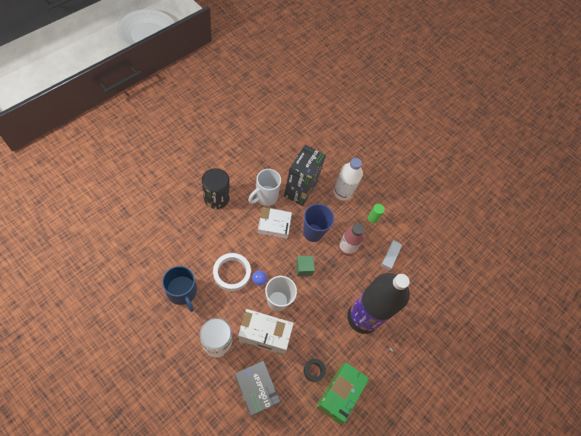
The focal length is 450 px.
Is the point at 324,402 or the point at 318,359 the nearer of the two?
the point at 324,402

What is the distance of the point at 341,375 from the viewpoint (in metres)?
1.069

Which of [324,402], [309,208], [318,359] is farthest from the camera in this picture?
[309,208]

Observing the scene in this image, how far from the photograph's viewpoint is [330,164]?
1416 millimetres

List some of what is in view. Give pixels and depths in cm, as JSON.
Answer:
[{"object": "mug", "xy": [179, 285], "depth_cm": 118.8}, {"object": "cylinder", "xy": [376, 213], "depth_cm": 128.8}, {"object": "box", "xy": [274, 222], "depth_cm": 127.3}]

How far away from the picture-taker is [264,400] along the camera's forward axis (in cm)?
104.6

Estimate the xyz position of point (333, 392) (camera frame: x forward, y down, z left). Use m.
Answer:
(1.050, 0.403, -0.100)

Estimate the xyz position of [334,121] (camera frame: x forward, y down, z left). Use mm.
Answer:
(1492, -317, -145)

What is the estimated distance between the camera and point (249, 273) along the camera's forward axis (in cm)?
120.4

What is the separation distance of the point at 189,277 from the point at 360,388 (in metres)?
0.513

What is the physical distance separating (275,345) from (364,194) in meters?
0.548

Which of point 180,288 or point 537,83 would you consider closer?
point 180,288

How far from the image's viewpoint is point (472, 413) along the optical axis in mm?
1135

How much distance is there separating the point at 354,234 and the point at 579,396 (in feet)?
2.379

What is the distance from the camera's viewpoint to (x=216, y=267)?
1.201 meters

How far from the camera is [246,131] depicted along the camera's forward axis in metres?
1.434

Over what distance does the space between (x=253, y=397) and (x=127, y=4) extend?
132.4cm

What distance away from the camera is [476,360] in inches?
47.08
